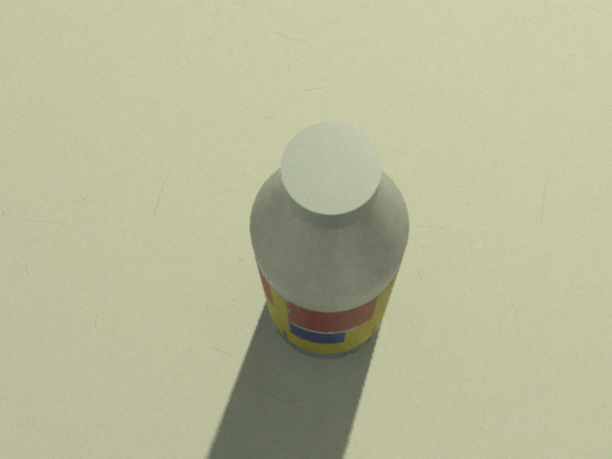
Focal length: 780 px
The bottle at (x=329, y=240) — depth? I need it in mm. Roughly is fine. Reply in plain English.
247 mm or so.

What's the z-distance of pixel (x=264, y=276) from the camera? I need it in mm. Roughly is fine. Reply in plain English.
Looks like 286 mm.

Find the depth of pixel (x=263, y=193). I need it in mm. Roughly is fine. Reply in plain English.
273 mm.

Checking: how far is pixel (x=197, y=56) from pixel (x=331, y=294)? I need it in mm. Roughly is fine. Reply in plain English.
About 213 mm apart.

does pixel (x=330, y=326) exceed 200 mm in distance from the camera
Yes.

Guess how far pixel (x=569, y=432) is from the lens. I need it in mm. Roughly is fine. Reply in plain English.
It's about 360 mm away.

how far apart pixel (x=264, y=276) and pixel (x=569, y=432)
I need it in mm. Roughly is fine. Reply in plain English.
Roughly 173 mm in a straight line.

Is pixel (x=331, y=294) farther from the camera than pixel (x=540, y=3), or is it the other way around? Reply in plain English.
The farther one is pixel (x=540, y=3).

